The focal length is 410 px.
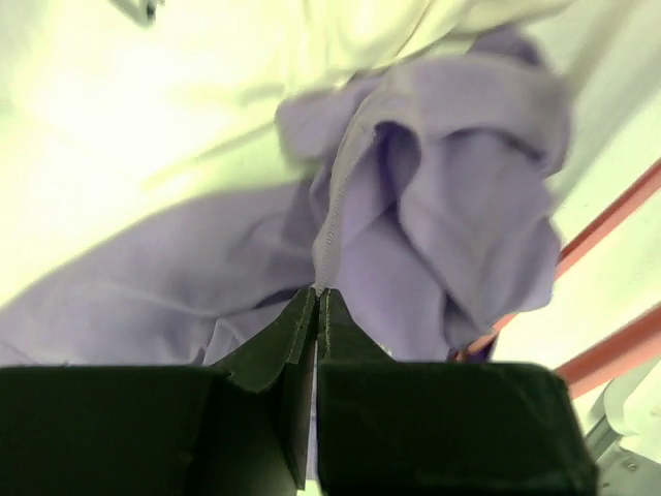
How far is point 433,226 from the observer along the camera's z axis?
0.688ft

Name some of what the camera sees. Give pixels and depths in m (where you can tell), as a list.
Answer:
- hanger (609, 217)
- t-shirt (444, 186): 0.210 m

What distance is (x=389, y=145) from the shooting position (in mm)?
210

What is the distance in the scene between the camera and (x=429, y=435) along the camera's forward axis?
3.1 centimetres

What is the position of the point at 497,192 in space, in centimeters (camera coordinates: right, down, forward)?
(8.9, -3.3, 21.7)

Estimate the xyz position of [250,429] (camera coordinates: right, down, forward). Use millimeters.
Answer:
(-11, 22, 51)

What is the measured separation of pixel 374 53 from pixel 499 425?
0.23 m

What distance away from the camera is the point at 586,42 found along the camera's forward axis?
0.25 m

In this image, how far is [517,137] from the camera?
21.5 cm

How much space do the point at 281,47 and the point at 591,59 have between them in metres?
0.19

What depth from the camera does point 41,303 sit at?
266mm

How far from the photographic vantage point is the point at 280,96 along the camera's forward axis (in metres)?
0.24

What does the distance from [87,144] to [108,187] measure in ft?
0.09

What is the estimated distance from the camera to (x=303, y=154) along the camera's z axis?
0.24 m

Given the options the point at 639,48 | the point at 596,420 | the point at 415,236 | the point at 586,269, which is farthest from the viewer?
the point at 596,420

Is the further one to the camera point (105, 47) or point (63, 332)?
point (63, 332)

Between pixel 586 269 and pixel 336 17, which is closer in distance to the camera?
pixel 336 17

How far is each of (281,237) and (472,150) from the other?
0.12 m
